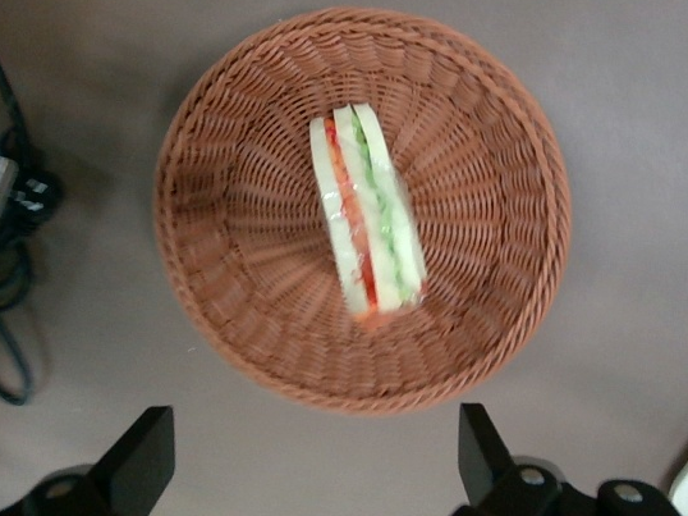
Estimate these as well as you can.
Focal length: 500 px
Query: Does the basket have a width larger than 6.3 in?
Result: Yep
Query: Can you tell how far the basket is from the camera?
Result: I'd estimate 14.4 in.
